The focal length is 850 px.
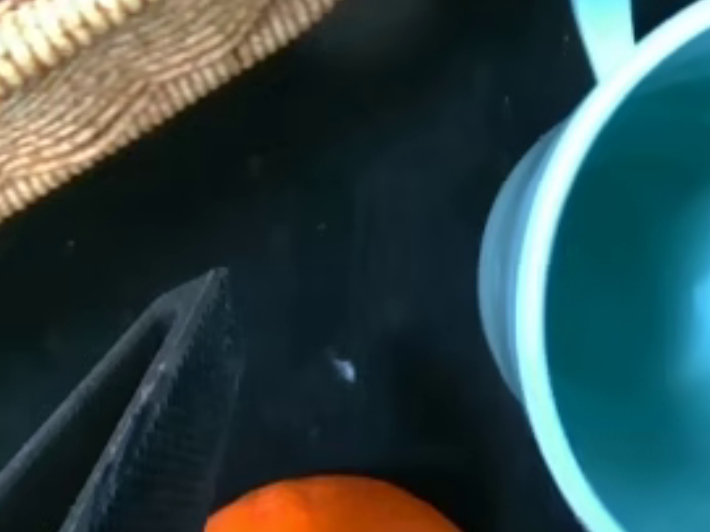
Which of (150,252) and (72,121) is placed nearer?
(72,121)

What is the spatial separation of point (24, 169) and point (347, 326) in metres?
0.070

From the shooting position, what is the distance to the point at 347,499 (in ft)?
0.509

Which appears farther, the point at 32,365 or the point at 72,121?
the point at 32,365

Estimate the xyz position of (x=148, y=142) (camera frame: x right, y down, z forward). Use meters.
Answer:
(-0.042, -0.025, 0.187)

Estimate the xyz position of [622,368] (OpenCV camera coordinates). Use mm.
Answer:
(56, 21, 169)

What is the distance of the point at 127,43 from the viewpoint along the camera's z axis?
0.491ft

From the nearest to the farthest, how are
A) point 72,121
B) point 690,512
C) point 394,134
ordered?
point 690,512
point 72,121
point 394,134

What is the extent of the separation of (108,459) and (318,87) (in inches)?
4.50

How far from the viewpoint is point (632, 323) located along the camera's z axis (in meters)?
0.170

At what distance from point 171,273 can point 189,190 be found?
0.018 m

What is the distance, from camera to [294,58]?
185mm

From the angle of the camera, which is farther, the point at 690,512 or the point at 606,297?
the point at 606,297

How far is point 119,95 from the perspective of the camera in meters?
0.167

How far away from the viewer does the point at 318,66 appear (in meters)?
0.185

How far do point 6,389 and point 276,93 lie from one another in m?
0.085

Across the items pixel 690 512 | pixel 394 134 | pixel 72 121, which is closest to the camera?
pixel 690 512

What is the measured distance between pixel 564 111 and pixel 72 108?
9.7 centimetres

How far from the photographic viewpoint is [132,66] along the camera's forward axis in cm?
16.1

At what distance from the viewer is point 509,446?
185mm

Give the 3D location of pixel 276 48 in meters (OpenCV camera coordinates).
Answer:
(-0.015, -0.045, 0.182)

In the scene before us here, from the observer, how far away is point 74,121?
0.164 meters

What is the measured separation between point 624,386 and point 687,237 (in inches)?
1.33
